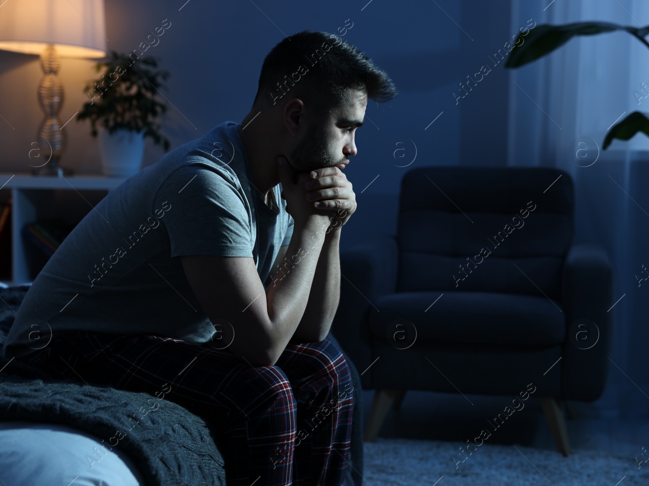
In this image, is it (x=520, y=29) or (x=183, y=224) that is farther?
(x=520, y=29)

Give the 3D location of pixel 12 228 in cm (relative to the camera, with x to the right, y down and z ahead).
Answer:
(-123, -6, 259)

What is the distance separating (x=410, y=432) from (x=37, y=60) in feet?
7.67

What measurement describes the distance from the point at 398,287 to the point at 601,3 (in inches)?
49.9

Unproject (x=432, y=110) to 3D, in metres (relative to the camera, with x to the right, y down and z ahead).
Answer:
(0.45, -0.56, 2.81)

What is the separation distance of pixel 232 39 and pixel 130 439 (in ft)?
8.01

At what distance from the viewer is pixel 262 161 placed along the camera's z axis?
1158 mm

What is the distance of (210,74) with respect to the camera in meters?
2.95

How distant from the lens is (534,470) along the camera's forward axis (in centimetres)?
180

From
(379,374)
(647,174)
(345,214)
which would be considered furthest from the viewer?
(647,174)

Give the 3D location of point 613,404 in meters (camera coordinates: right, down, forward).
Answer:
(1.06, 0.60, 2.48)

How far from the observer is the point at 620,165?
2477 mm

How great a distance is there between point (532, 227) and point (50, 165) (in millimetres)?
1911

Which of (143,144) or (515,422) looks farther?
(143,144)

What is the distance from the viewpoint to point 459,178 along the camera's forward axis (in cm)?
249

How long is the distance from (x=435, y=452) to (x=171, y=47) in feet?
6.79

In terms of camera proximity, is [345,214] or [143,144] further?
[143,144]

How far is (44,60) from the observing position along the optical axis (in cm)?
271

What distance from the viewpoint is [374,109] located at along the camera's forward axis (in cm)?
279

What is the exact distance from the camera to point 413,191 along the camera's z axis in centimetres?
252

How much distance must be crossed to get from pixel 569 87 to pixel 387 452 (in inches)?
59.9

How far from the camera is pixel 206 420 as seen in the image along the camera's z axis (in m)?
0.99

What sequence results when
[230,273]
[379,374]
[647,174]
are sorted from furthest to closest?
[647,174]
[379,374]
[230,273]
